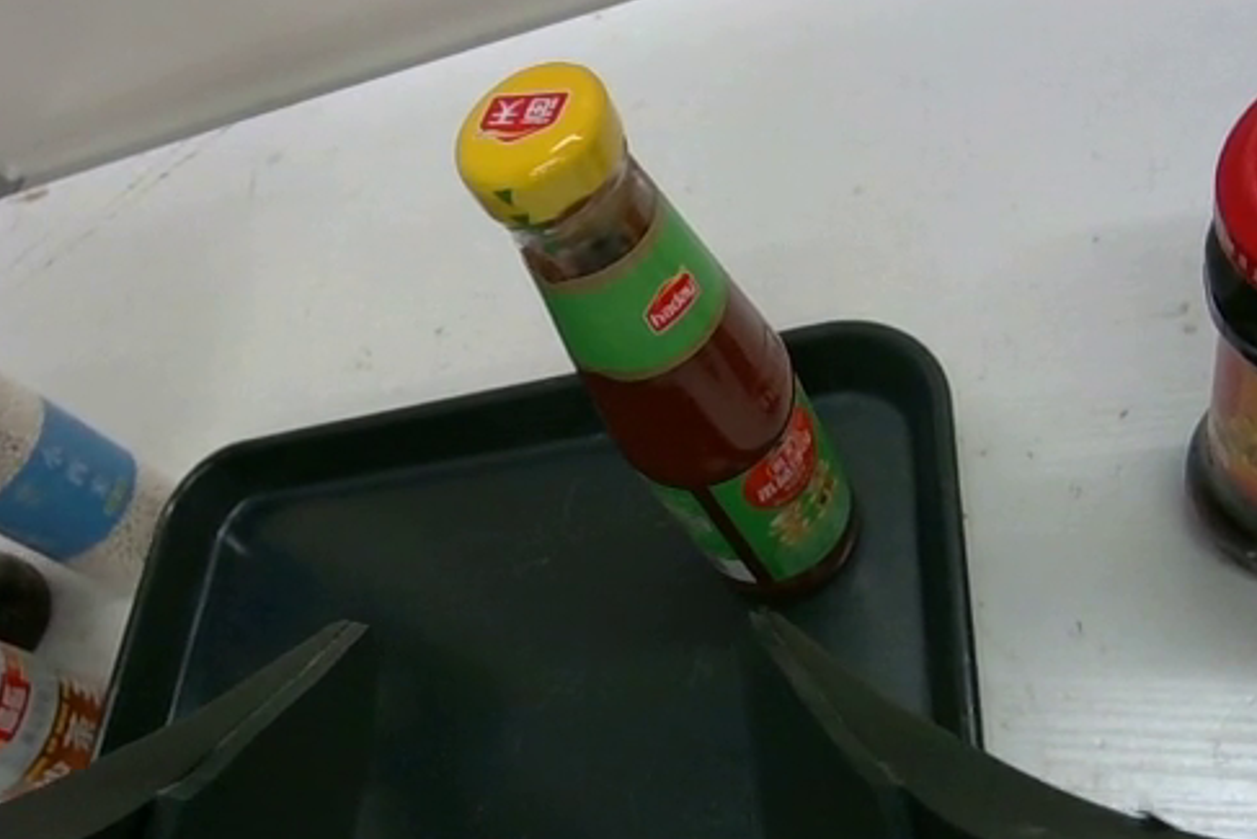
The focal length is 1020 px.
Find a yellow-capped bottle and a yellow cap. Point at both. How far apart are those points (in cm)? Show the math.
Yellow-capped bottle: at (693, 383), depth: about 24.1 cm
Yellow cap: at (543, 140), depth: about 19.2 cm
Gap across the image: about 5.2 cm
Depth gap = 24.1 - 19.2 = 4.9 cm
Total distance = sqrt(gap across the image^2 + depth gap^2) = sqrt(5.2^2 + 4.9^2) = 7.1 cm
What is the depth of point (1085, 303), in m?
0.338
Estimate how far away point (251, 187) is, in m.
0.604
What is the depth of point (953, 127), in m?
0.396
